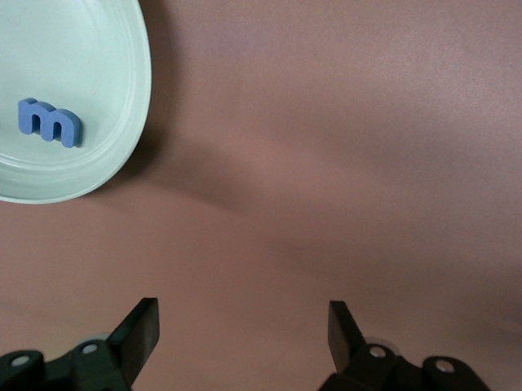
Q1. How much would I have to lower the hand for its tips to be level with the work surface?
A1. The tips are 10.3 cm up.

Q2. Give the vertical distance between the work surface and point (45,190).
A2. Its height is 2.1 cm.

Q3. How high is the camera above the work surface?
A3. The camera is at 22.0 cm.

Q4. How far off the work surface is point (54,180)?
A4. It's 1.5 cm up.

